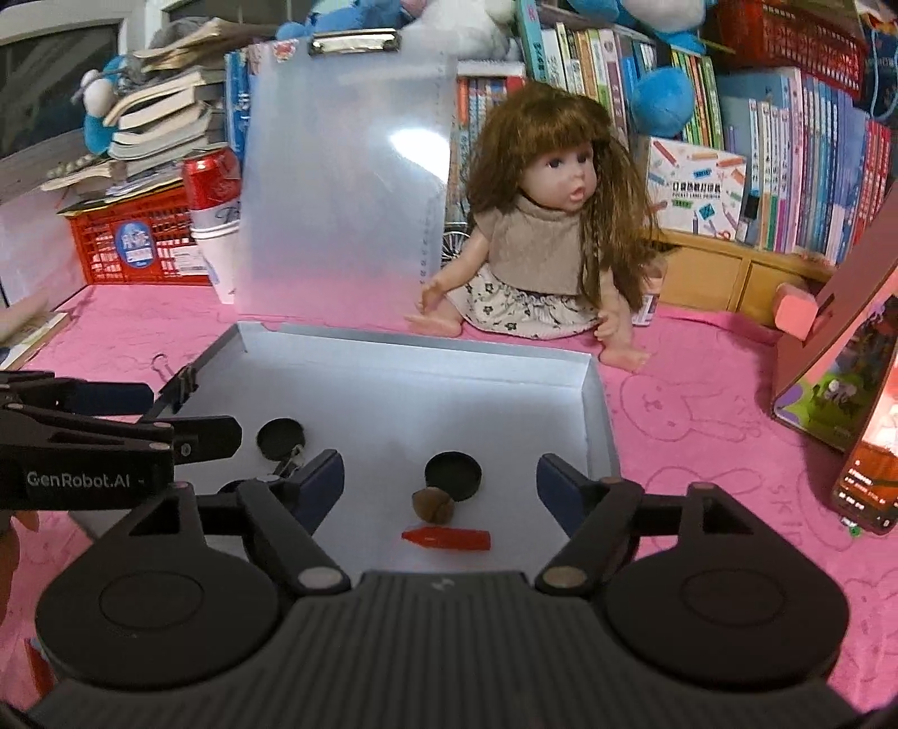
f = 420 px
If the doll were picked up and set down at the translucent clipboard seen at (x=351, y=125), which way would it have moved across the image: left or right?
left
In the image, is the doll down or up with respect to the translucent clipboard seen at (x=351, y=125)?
down
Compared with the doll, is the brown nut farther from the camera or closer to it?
closer
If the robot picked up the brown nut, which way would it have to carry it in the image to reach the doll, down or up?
up
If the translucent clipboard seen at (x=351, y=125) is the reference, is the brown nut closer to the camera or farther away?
closer
